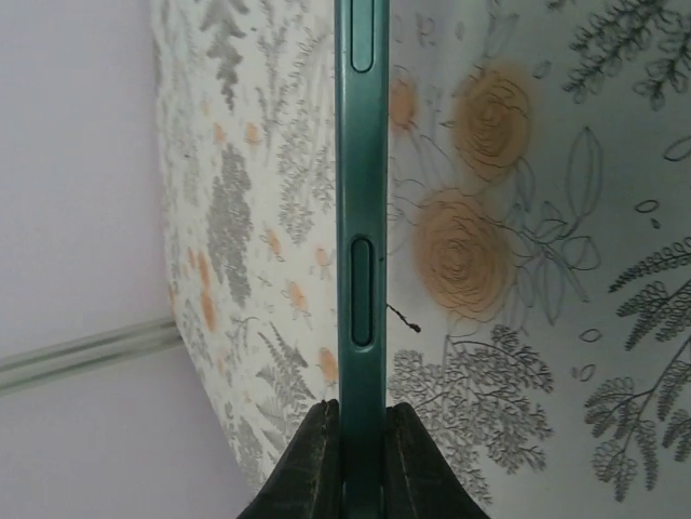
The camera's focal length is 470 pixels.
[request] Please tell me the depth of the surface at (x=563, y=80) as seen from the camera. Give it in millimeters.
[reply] 107 mm
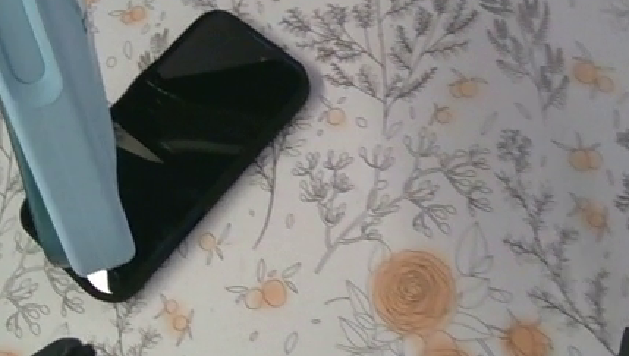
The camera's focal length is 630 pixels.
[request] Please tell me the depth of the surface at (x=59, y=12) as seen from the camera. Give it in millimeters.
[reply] 107 mm
